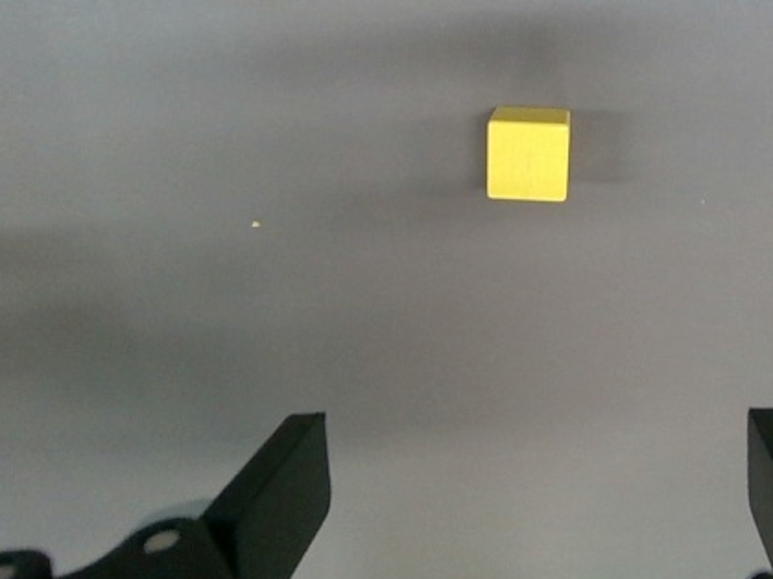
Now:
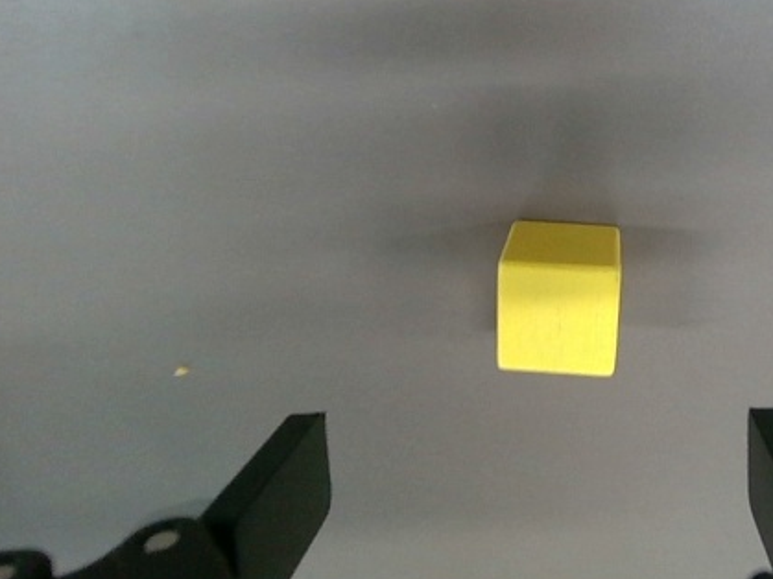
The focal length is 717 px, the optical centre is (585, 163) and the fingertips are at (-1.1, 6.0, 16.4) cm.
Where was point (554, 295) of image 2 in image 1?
[525, 144]
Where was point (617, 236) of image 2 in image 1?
[569, 114]
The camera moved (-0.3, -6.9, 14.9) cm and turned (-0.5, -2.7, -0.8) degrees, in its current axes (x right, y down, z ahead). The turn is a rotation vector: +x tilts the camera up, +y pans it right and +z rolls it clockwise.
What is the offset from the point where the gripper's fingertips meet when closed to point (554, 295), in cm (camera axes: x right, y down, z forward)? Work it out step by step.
Match in image 1: (525, 144)
Lens distortion: small
Corrected for the turn = (525, 144) rotated by (0.5, 2.7, 0.8) degrees = (559, 137)
Parallax in y = 137 − 295 = -158 px
Pixels from centre = 137 − 163 = -26 px
Depth = (focal length × move down − pixels from centre × move ahead) / parallax = (717 × (-6.9) − (-26) × 14.9) / (-158) = (-4947.3 − (-387.4)) / (-158) = -4559.9 / (-158) = 28.9 cm
Right of the camera = (x − centre x) × depth / focal length = (554 − 585) × 28.9 / 717 = -1.2 cm
Down from the camera = (y − centre y) × depth / focal length = (295 − 163) × 28.9 / 717 = 5.3 cm
From the fingertips = (right, down, depth) − fingertips = (-1.2, 5.3, 28.9) − (-1.1, 6.0, 16.4) = (-0.1, -0.7, 12.5) cm
Between the fingers? no
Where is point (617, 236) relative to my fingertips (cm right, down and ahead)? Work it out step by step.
Match in image 1: (569, 114)
Lens distortion: small
Corrected for the turn = (569, 114) rotated by (0.5, 2.7, 0.8) degrees = (604, 108)
Parallax in y = 108 − 236 = -128 px
Pixels from centre = 108 − 163 = -55 px
Depth = (focal length × move down − pixels from centre × move ahead) / parallax = (717 × (-6.9) − (-55) × 14.9) / (-128) = (-4947.3 − (-819.5)) / (-128) = -4127.8 / (-128) = 32.2 cm
Right of the camera = (x − centre x) × depth / focal length = (617 − 585) × 32.2 / 717 = 1.4 cm
Down from the camera = (y − centre y) × depth / focal length = (236 − 163) × 32.2 / 717 = 3.3 cm
From the fingertips = (right, down, depth) − fingertips = (1.4, 3.3, 32.2) − (-1.1, 6.0, 16.4) = (2.5, -2.7, 15.8) cm
Between the fingers? no
